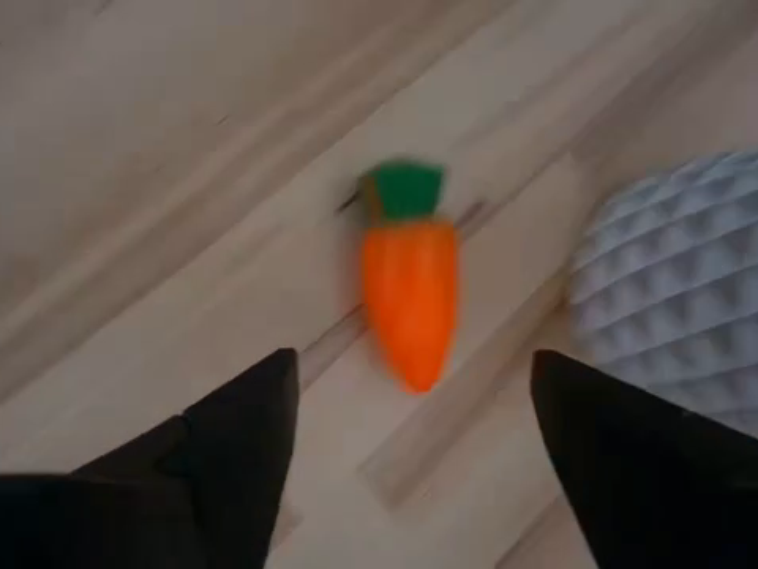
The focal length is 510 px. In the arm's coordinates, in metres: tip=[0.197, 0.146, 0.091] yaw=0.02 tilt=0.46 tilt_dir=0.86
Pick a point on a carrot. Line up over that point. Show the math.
Carrot: at (409, 283)
Spot straight below the gripper: (317, 333)
Gap right in the picture ≈ 0.027 m
Gap up in the picture ≈ 0.020 m
Picture right, in the arm's axes = (cos(yaw), sin(yaw)) = (cos(0.02), sin(0.02)) = (1.000, 0.020)
Picture up, in the arm's axes = (-sin(yaw), cos(yaw)) = (-0.020, 1.000)
Move = gap right × picture right + gap up × picture up = 0.027 × (1.000, 0.020) + 0.020 × (-0.020, 1.000) = (0.027, 0.021) m
Goal = tip + move = (0.197, 0.146) + (0.027, 0.021) = (0.224, 0.167) m
Length of the move = √(0.027² + 0.021²) = 0.034 m
Lined up before moving (within 0.02 m)? 0.034 ≥ 0.02, so no
